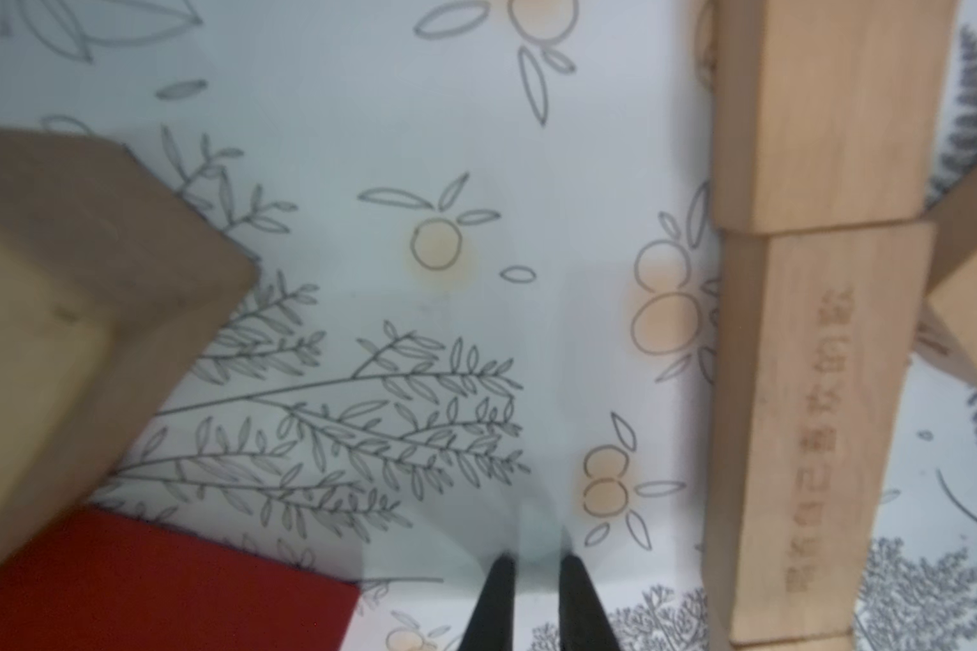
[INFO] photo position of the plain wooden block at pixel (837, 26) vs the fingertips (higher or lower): higher
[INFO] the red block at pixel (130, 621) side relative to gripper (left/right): left
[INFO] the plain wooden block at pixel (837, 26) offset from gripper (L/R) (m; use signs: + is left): -0.037
